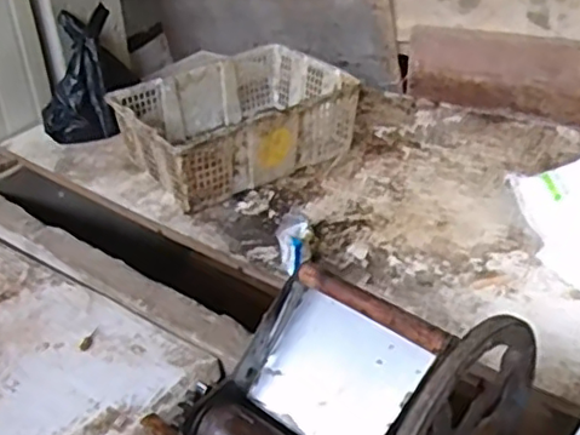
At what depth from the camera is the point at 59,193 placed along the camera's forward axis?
171.4 centimetres

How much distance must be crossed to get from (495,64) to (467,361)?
1.23m

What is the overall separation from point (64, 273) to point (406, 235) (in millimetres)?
649

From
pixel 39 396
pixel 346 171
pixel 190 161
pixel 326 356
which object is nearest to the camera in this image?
pixel 326 356

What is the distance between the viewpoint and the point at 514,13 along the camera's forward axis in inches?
63.30

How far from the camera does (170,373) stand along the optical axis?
105.5 cm

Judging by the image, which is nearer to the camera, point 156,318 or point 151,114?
point 156,318

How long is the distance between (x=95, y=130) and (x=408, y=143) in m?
0.75

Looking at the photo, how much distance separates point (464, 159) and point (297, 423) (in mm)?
955

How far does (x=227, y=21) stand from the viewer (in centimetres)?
203.8

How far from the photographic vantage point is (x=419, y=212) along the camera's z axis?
136.1cm

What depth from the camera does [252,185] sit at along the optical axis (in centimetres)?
145.0

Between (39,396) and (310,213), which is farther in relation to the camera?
(310,213)

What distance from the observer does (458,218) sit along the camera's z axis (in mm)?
1338

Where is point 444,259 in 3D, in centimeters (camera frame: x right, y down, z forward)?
(26.1, 7.2, 123.9)

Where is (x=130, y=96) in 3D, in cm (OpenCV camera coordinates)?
(-36.2, -27.5, 153.3)

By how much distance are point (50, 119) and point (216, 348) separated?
845 millimetres

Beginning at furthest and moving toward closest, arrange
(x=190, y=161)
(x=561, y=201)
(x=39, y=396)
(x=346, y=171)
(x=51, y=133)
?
1. (x=51, y=133)
2. (x=346, y=171)
3. (x=190, y=161)
4. (x=561, y=201)
5. (x=39, y=396)

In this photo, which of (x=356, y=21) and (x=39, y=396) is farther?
(x=356, y=21)

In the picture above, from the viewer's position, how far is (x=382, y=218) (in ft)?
4.43

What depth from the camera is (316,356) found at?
71.6 centimetres

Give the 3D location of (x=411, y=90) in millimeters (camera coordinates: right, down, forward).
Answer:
(300, -322, 1800)

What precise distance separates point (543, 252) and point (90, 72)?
1.06 metres
